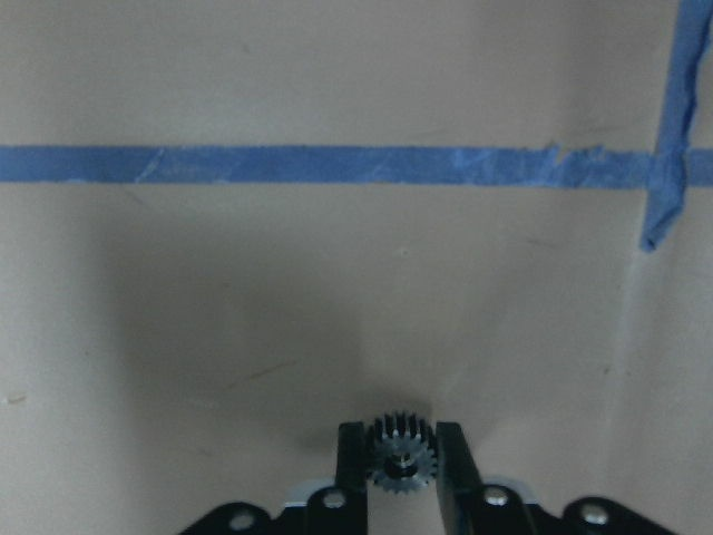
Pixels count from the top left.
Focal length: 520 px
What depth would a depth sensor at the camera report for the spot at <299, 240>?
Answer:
146 mm
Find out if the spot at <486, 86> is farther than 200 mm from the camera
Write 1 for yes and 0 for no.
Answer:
0
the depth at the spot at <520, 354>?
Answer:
153 mm
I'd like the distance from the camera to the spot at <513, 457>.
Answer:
163 mm
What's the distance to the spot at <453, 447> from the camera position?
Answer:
138 mm
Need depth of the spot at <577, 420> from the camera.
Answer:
159 mm
